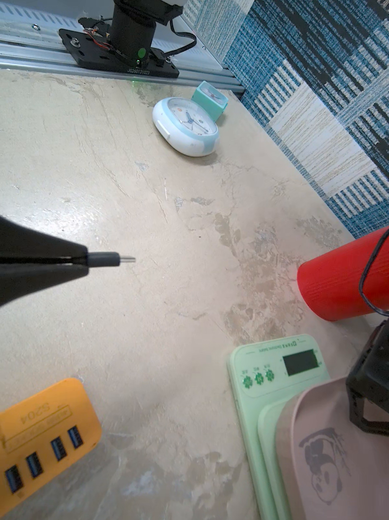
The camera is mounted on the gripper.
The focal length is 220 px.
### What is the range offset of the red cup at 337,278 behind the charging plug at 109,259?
208 mm

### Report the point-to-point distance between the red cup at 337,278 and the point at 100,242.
295 mm

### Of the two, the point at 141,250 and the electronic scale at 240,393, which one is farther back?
The point at 141,250

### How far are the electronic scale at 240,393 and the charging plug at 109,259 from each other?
195 mm

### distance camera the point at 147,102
388 mm

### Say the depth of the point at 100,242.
241 mm

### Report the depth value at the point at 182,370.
221 mm

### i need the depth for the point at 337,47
458 mm

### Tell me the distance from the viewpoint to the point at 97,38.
383 mm

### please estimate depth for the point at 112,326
211 mm

